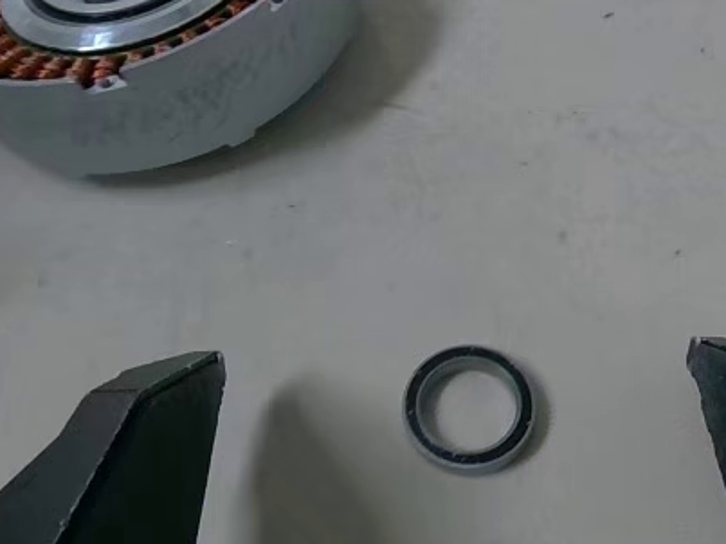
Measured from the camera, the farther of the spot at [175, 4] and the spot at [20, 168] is the spot at [20, 168].
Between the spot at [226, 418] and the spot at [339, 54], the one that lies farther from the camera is the spot at [339, 54].
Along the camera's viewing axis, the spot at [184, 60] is 13.0 cm out.
